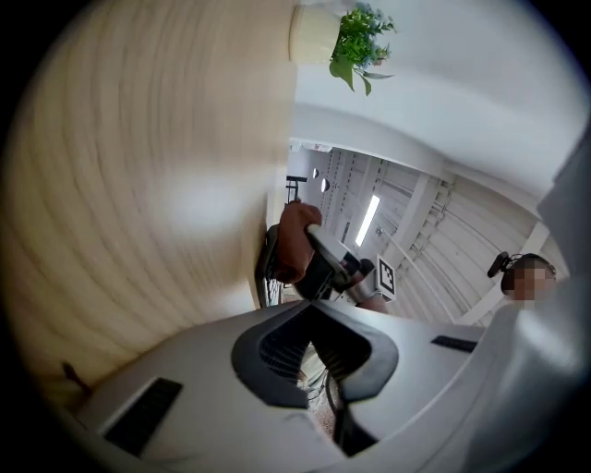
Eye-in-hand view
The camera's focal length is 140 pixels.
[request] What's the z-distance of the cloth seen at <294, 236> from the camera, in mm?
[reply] 199 mm.
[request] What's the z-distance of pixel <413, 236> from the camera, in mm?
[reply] 2104 mm.
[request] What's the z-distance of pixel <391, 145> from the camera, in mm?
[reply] 1109 mm.
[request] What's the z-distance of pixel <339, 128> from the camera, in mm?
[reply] 1024 mm.
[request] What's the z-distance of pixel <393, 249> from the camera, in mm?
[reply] 2315 mm.
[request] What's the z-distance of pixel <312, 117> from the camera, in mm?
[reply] 958 mm.
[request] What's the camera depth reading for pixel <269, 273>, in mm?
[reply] 175 mm.
